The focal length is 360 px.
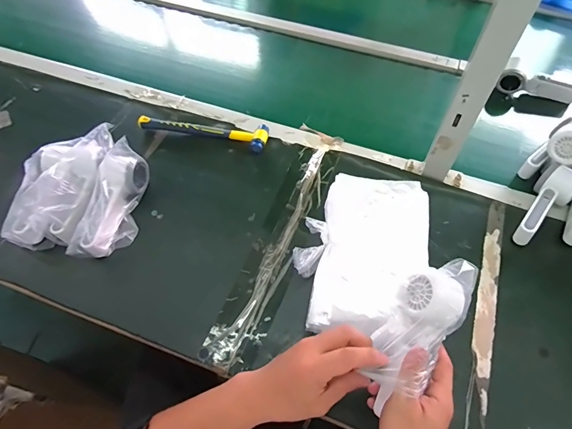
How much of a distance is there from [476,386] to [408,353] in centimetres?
17.8

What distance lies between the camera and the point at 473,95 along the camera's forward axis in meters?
0.46

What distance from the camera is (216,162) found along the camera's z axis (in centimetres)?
66.0

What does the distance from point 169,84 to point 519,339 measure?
2.979 ft

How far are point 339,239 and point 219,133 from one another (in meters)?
0.33

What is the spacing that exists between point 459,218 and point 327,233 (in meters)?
0.24

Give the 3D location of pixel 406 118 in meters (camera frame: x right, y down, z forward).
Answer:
(0.248, -0.197, 0.714)

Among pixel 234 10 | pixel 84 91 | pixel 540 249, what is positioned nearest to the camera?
pixel 540 249

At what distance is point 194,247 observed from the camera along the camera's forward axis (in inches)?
22.78

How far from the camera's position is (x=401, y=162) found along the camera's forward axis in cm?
64.3

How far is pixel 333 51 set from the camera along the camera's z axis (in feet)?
2.70

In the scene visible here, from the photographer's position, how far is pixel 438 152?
0.56 meters

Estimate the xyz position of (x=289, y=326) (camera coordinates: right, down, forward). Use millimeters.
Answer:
(6, 154, 489)

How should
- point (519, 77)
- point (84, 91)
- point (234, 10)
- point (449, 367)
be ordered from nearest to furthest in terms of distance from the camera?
point (449, 367) < point (519, 77) < point (84, 91) < point (234, 10)

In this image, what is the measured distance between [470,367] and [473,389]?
2.6cm

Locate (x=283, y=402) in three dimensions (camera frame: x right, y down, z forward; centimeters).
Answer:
(-0.2, 18.0, 34.1)

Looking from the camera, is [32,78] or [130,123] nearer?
[130,123]

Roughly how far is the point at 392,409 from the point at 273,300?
0.744 feet

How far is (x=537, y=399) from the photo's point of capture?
429 millimetres

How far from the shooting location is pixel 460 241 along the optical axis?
21.51 inches

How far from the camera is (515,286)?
1.679 ft

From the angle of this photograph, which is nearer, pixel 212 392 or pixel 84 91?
pixel 212 392

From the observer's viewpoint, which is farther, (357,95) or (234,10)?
(234,10)
